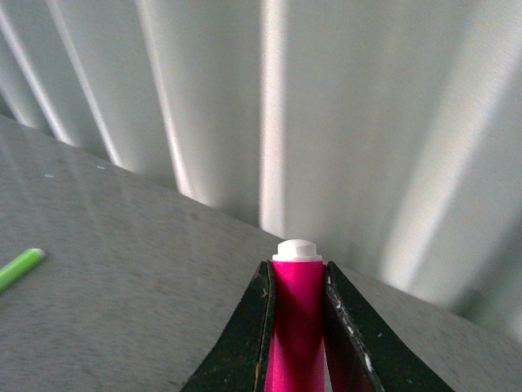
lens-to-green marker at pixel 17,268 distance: 343 millimeters
